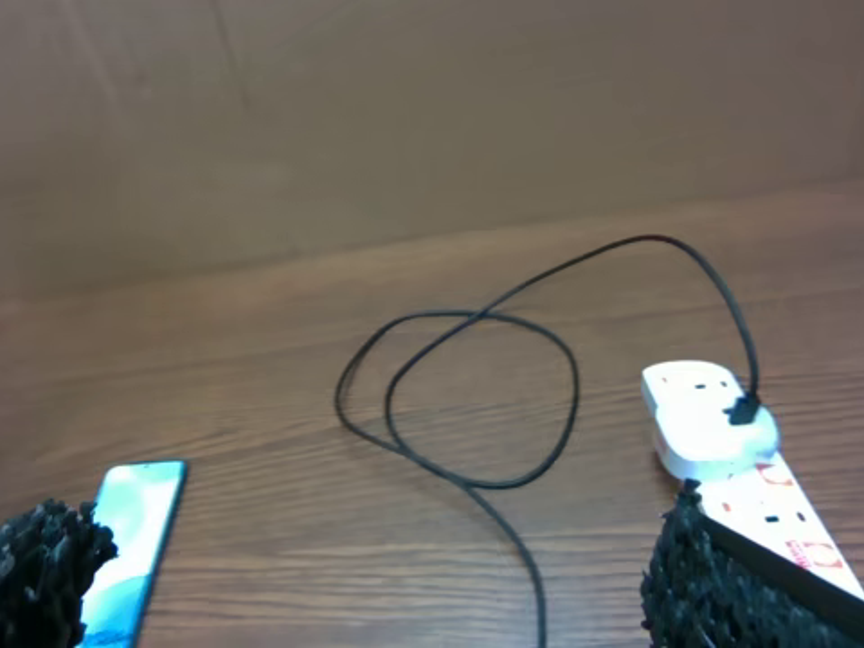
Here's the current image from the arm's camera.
<question>On which side, left or right, of the fingers is the plug seen at 715,432?</question>
<answer>Right, that's it.</answer>
<question>How far past the fingertips, in the pointing direction, is the plug seen at 715,432?</question>
<answer>The plug seen at 715,432 is 9.5 in ahead.</answer>
